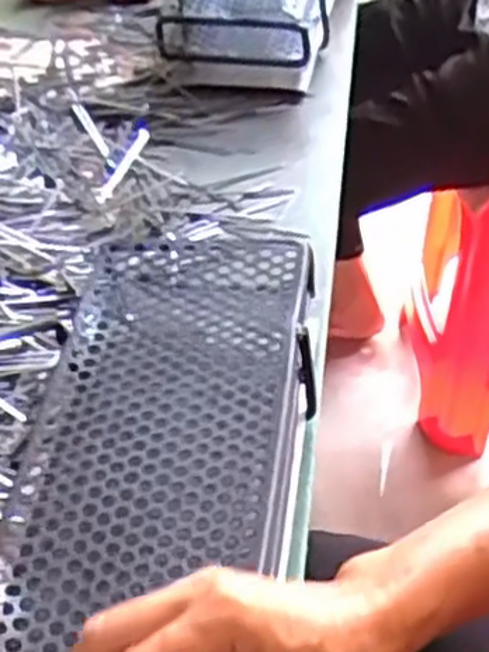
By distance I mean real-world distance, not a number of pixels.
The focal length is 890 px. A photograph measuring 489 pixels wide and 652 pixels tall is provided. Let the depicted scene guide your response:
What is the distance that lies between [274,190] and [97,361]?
0.35 meters

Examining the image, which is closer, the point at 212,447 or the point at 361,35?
the point at 212,447

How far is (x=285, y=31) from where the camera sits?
3.206 ft

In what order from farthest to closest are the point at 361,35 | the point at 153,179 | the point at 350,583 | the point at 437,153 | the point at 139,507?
the point at 361,35 → the point at 437,153 → the point at 153,179 → the point at 139,507 → the point at 350,583

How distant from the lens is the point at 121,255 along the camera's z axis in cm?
64.7

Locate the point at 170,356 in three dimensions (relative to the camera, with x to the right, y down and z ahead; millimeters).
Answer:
(-46, 21, 572)

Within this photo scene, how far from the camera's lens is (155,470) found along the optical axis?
0.49m

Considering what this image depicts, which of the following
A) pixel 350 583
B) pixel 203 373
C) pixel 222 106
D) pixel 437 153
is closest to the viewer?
pixel 350 583

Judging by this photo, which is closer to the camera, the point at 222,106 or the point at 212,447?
the point at 212,447

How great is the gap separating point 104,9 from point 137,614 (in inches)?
39.43

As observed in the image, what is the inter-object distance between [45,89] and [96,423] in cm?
59.8

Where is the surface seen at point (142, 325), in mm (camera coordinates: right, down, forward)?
(-65, 2, 594)

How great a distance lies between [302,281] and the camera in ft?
1.99

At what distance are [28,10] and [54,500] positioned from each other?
2.879 feet

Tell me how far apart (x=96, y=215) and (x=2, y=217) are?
3.22 inches

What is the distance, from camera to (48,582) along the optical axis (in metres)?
0.44

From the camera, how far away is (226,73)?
3.237 ft

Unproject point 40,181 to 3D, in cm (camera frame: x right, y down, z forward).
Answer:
(-18.1, -12.3, 85.6)

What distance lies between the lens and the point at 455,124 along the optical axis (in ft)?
3.67

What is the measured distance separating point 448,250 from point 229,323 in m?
1.11

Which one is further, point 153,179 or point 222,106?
point 222,106

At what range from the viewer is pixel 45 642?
417mm

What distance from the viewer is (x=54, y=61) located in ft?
3.57
